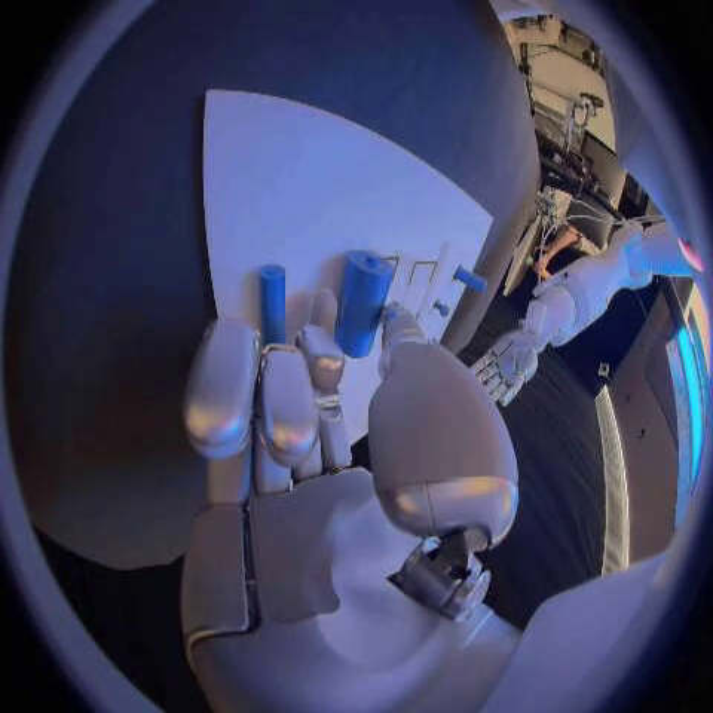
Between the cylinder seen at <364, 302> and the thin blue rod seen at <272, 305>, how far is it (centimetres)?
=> 5.9 centimetres
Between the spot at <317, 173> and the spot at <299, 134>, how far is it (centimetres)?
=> 2.0 centimetres
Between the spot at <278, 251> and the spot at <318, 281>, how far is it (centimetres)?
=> 3.5 centimetres
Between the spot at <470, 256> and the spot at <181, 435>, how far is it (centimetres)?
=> 39.6 centimetres
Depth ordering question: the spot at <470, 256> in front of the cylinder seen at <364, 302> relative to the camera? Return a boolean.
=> False
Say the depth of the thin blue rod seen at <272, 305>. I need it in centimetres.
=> 9.8 centimetres
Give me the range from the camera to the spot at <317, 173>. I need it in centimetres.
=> 9.1 centimetres
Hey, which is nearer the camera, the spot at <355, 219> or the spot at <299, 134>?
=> The spot at <299, 134>
